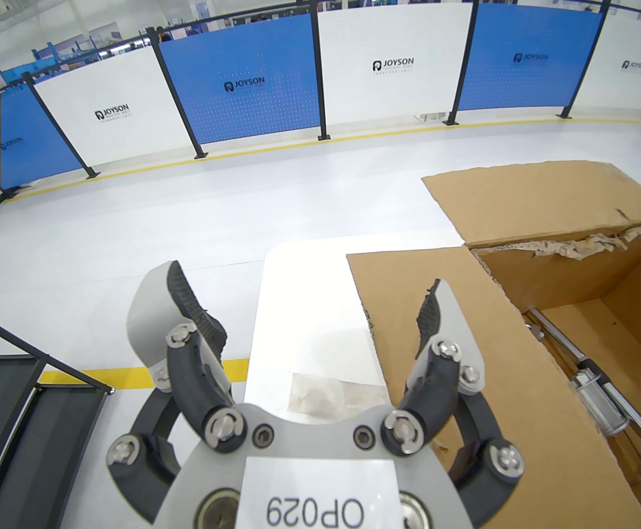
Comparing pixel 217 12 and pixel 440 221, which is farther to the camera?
pixel 217 12

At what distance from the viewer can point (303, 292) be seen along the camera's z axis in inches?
16.53

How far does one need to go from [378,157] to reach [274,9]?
5.091 ft

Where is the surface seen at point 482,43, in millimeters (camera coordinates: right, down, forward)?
(1646, -2179, 2078)

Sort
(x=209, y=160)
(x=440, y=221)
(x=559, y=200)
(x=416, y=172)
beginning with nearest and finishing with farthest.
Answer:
(x=559, y=200) → (x=440, y=221) → (x=416, y=172) → (x=209, y=160)

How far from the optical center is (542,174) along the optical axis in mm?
290

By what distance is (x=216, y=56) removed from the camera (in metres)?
2.094

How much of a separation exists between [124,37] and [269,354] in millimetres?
3481

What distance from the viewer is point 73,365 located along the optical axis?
1.072 metres

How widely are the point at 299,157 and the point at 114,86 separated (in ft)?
6.408

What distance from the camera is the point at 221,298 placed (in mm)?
1249

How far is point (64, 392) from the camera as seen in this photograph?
0.958 m

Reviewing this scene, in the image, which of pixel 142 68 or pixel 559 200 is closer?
pixel 559 200

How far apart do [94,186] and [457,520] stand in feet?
11.450

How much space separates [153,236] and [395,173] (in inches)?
76.83

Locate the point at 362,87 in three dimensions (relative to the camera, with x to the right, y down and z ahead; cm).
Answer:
(52.2, -183.1, 233.4)

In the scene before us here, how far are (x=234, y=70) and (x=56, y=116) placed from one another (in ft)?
6.562

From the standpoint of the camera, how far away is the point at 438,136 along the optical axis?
2.408m

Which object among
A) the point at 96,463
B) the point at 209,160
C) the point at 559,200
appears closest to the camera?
the point at 559,200

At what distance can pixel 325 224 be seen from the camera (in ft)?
5.229

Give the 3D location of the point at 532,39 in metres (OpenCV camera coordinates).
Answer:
(2.176, -2.275, 2.028)

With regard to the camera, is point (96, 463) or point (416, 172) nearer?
point (96, 463)

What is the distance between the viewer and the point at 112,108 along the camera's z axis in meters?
2.306
